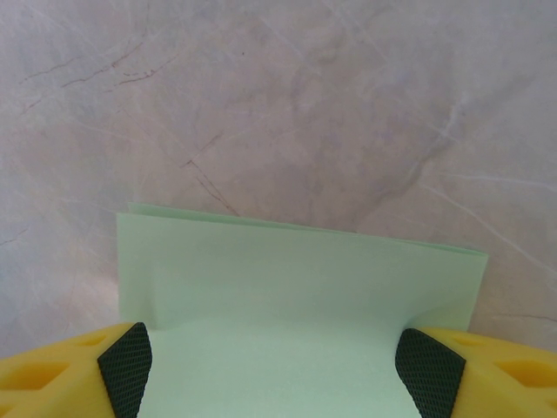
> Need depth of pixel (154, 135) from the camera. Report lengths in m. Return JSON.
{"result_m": 0.090}
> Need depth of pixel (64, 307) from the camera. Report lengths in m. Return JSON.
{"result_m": 0.122}
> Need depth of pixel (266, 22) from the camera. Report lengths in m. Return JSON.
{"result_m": 0.074}
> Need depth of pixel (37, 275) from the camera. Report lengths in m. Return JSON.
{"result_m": 0.121}
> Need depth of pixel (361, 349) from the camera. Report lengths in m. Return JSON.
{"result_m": 0.094}
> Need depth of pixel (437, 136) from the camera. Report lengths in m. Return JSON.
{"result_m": 0.072}
